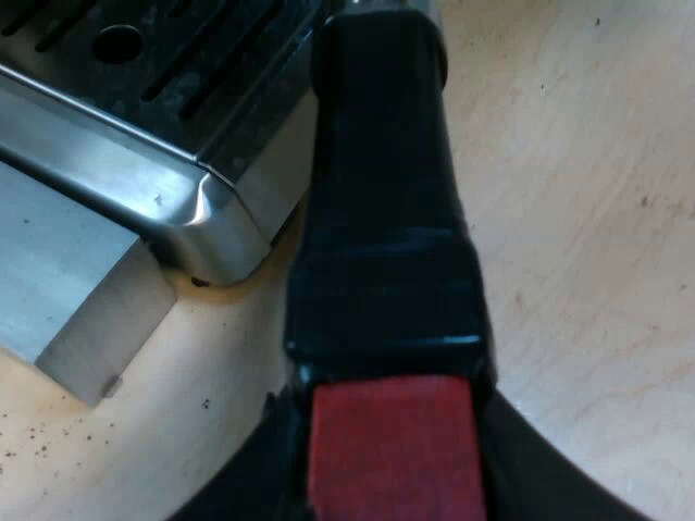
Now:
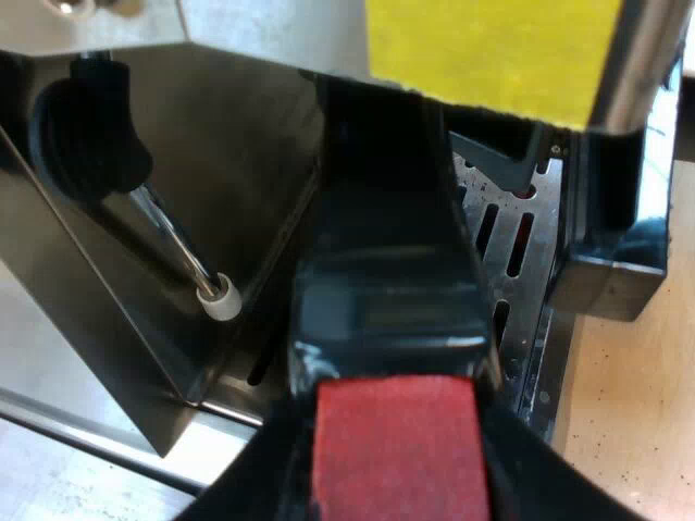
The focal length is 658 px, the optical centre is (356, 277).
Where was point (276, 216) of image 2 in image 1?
out of view
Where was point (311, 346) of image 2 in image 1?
moved
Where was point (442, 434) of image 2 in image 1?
moved
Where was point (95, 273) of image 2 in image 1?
out of view
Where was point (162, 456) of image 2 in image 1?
out of view
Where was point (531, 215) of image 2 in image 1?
out of view
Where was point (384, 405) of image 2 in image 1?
moved
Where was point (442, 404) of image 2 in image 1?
moved
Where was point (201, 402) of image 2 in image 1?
out of view
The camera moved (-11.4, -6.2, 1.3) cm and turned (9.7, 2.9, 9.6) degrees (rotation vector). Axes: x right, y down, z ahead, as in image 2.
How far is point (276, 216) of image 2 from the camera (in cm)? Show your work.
Same point in image 1: out of view, so can't triangulate
Depth: about 27.0 cm
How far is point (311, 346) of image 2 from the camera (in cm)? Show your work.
Same point in image 1: it moved, so can't triangulate
Depth: about 8.2 cm
